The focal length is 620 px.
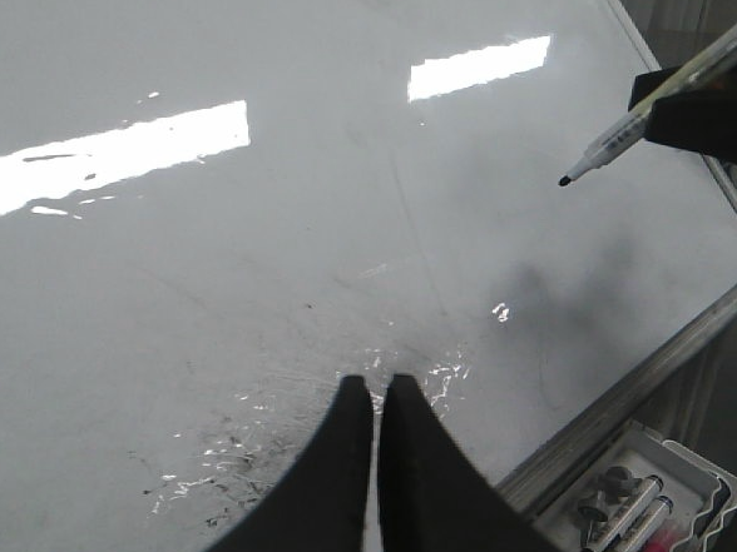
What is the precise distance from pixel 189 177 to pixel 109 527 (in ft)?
0.49

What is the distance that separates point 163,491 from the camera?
0.24 metres

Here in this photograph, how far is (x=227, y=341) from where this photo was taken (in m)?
0.28

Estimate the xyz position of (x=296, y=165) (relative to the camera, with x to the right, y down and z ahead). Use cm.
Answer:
(-3.8, -5.9, 32.7)

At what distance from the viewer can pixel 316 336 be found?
301mm

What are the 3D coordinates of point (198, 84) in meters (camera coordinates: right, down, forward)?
(-0.085, -0.096, 0.307)

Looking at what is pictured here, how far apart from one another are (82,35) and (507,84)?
29.5cm

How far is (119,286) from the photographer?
258 millimetres

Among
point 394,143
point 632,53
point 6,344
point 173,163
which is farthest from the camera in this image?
point 632,53

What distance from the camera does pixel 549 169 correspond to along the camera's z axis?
0.45 m

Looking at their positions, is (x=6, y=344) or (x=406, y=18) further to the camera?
(x=406, y=18)

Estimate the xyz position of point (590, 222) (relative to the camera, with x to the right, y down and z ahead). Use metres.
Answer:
(0.164, -0.040, 0.453)

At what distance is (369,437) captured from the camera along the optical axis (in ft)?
0.30

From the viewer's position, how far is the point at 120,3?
11.60 inches

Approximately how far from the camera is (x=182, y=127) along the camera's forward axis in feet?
0.97

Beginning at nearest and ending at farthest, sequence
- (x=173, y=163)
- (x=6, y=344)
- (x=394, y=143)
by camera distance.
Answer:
(x=6, y=344) → (x=173, y=163) → (x=394, y=143)

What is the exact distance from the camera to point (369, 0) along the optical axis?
39.9 centimetres

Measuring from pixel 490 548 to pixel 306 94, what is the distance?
1.022ft

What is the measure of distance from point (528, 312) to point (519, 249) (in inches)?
1.68

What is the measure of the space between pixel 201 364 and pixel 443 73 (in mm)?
264

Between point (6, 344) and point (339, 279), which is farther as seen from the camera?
point (339, 279)

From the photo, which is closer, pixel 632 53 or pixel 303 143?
pixel 303 143

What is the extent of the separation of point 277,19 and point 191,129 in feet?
0.32
